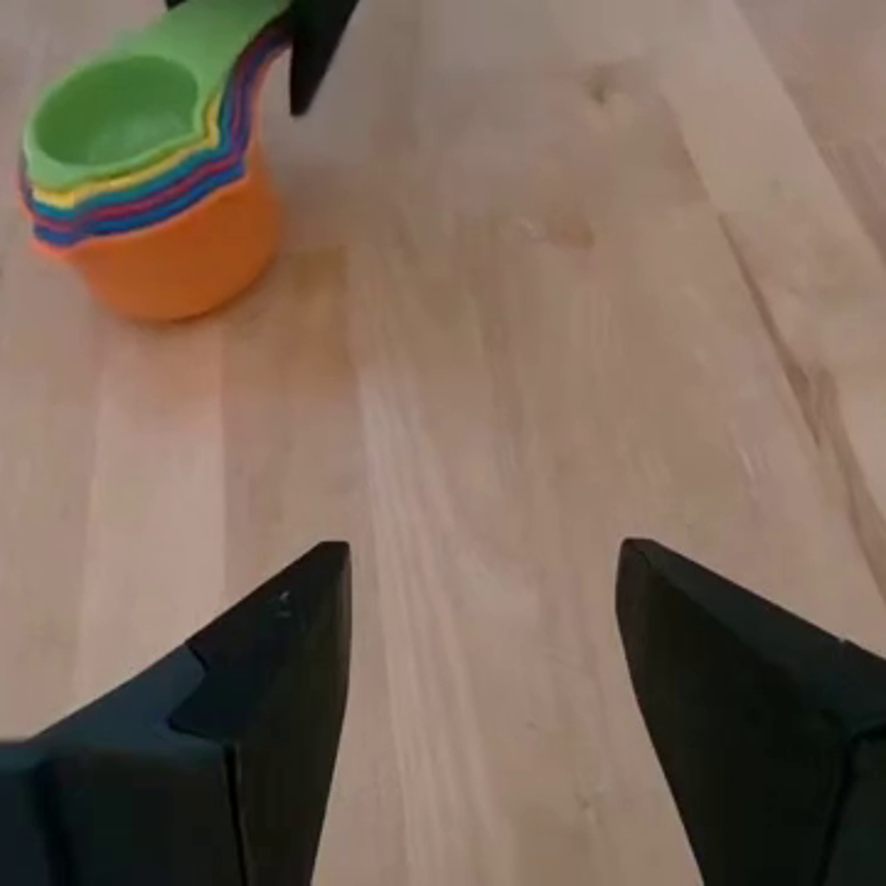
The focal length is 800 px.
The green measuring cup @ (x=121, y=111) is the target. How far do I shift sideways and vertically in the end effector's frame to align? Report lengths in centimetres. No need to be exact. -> Left by 11 centimetres and up by 7 centimetres.
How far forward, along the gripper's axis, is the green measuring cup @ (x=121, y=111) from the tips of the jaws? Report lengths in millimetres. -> 205 millimetres.
